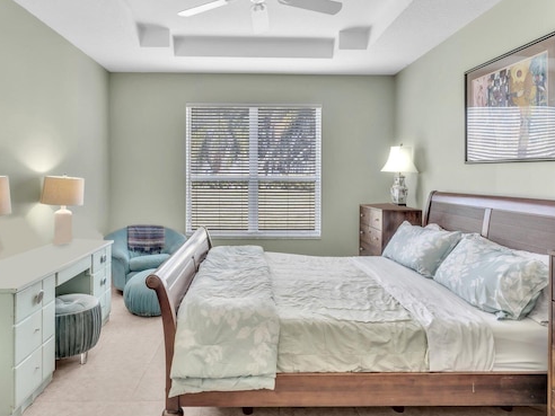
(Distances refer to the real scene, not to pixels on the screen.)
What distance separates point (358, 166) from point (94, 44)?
330cm

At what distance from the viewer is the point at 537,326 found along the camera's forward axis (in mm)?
2154

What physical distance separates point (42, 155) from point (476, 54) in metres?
3.72

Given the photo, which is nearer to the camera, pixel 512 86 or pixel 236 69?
pixel 512 86

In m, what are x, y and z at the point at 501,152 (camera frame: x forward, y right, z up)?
(2.95, 1.64, 0.41)

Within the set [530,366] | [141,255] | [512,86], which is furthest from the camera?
[141,255]

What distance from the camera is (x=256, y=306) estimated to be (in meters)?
2.08

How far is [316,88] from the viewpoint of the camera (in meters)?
4.91

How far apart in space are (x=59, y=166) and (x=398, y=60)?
3676 mm

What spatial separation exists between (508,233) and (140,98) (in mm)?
4124

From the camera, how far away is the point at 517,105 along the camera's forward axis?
276cm

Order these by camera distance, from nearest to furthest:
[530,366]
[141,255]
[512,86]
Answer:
[530,366] → [512,86] → [141,255]

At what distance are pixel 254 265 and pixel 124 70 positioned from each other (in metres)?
3.19

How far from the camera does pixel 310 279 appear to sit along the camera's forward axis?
2.86m

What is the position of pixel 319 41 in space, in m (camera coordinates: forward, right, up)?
(4.20, 0.46, 1.82)

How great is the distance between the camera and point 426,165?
416cm

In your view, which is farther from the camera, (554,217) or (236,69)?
(236,69)

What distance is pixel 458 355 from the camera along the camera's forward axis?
209 cm

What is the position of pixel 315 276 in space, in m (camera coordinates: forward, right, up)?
(2.93, 0.27, -0.50)

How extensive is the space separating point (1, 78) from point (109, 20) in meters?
0.98

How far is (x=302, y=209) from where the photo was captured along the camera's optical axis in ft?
16.5

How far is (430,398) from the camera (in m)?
2.10
